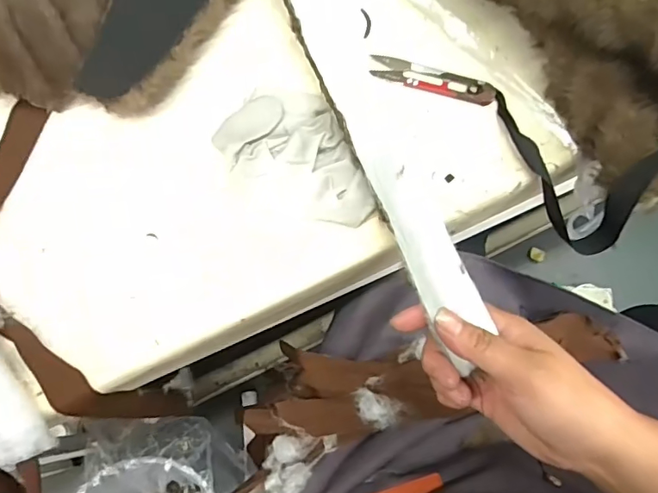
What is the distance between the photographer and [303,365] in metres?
0.445

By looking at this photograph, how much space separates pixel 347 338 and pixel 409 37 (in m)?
0.262

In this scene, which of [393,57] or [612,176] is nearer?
[612,176]

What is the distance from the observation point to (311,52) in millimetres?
375

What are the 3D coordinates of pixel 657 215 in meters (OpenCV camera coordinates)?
(0.691, -0.064, 1.043)

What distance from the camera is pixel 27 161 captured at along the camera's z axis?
1.252 ft

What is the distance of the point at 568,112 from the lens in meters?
0.358

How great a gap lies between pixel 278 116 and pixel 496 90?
0.166 meters

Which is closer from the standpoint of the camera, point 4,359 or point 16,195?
point 4,359

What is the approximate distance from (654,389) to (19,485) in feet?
1.972

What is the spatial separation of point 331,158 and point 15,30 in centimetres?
25.2

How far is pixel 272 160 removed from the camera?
1.185 feet

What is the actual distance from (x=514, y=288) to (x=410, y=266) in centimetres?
24.6

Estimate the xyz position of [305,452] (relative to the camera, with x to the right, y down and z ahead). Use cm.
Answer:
(-2.0, 17.3, 41.7)

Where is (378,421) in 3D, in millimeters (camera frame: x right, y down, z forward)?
(39, 138, 393)

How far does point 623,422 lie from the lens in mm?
262

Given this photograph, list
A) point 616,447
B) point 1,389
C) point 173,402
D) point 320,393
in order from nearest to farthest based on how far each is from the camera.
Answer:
point 616,447 → point 1,389 → point 320,393 → point 173,402

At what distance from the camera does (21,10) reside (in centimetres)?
36.9

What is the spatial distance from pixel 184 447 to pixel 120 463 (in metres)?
0.098

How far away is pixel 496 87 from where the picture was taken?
384 mm

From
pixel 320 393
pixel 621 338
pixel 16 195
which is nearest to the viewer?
pixel 16 195

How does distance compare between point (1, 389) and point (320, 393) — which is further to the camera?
point (320, 393)

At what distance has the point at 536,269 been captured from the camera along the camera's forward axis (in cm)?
113.0
